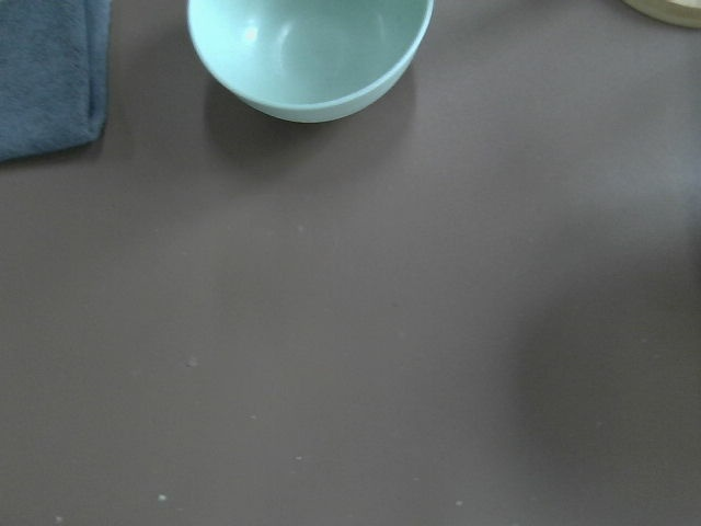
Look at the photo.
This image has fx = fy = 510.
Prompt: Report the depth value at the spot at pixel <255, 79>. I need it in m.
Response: around 0.306 metres

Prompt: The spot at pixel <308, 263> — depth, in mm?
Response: around 306 millimetres

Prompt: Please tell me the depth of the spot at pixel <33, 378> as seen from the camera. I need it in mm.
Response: around 307 millimetres

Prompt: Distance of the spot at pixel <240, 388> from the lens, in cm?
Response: around 29.6 centimetres

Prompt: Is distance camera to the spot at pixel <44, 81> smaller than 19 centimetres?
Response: nope

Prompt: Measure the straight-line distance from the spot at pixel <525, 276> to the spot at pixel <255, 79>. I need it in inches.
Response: around 7.8 inches

